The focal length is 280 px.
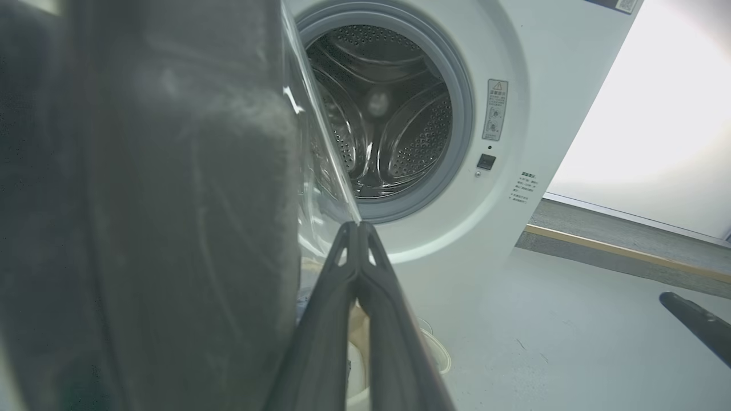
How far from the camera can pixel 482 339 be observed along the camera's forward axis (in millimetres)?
727

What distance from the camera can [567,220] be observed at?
120.8 centimetres

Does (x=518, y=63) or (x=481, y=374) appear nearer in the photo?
(x=518, y=63)

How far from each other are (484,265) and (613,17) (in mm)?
380

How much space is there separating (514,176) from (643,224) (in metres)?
1.518

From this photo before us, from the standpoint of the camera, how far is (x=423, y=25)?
0.353 m

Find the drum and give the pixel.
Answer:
(394, 137)

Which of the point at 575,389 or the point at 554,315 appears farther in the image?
the point at 554,315

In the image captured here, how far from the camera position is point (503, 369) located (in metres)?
0.659

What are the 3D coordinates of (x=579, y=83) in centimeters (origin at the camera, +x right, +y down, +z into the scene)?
(27.2, -14.4, 34.3)

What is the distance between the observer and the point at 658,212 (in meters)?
1.319

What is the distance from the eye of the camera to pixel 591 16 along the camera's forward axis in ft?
1.021

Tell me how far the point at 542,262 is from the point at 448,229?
88.2cm

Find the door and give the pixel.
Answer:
(142, 228)

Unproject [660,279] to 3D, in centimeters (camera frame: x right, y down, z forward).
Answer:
(125.0, 34.4, 111.2)

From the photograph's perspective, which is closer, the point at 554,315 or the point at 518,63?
the point at 518,63

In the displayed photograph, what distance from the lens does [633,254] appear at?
1101 millimetres

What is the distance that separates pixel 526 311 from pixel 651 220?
1071 millimetres

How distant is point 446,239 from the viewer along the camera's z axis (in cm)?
48.3
